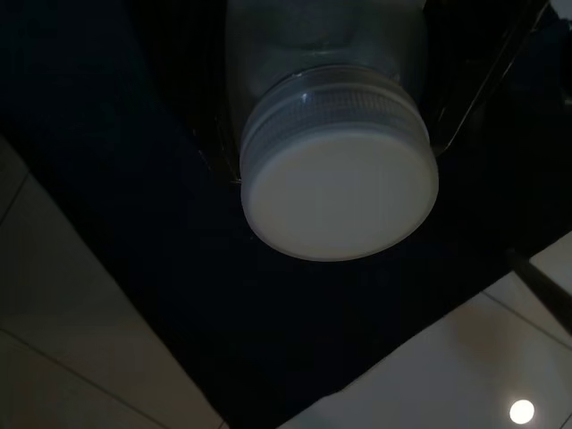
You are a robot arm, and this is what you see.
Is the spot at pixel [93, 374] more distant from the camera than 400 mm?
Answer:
yes
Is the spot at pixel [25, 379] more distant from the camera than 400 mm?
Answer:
yes
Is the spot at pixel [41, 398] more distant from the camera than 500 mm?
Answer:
yes
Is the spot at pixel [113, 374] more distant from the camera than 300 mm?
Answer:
yes
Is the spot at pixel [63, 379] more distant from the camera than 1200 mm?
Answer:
no
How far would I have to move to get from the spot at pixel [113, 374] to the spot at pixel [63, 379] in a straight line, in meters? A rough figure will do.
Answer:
0.13 m
